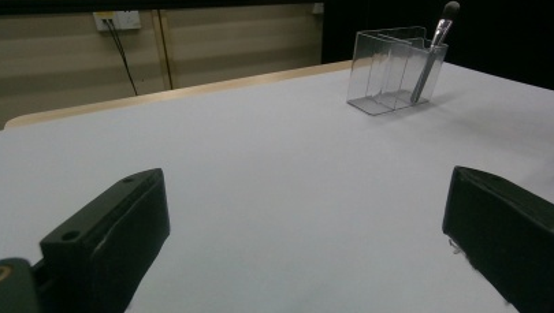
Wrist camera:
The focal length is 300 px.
Question: What's the camera's distance to pixel (207, 283)?
Answer: 19.2 cm

Question: Estimate, in the real 3D scene, the distance from pixel (330, 103) to pixel (181, 202).
Answer: 27.9 cm

Question: What is the depth value of pixel (41, 116)?
Answer: 43.6 cm

